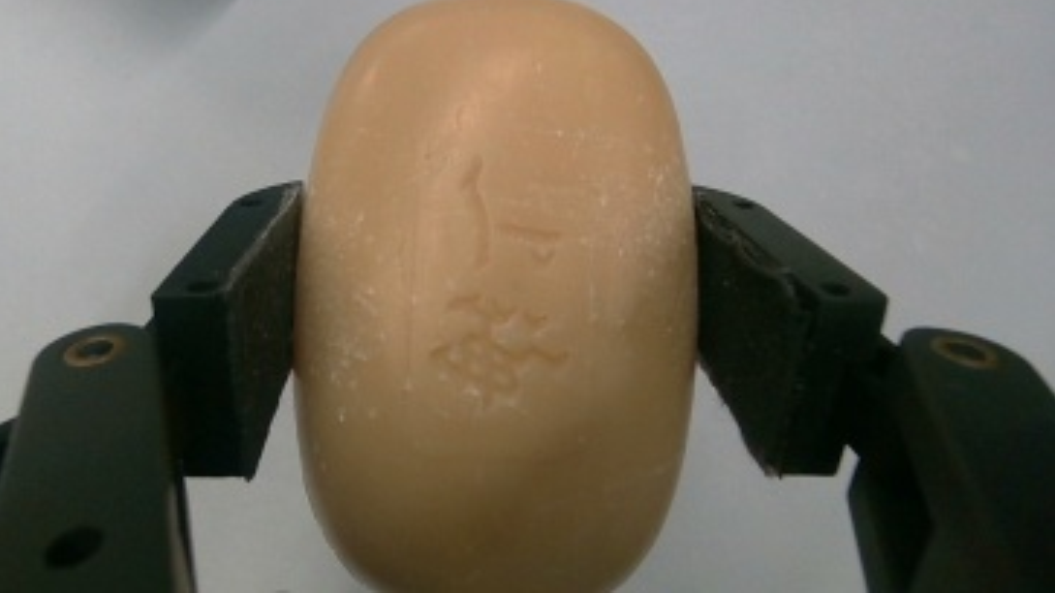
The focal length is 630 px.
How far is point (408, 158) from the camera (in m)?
0.085
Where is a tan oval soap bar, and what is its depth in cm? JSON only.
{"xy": [495, 271], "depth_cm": 8.0}
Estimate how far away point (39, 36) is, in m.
0.220
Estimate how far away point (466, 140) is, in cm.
8.3
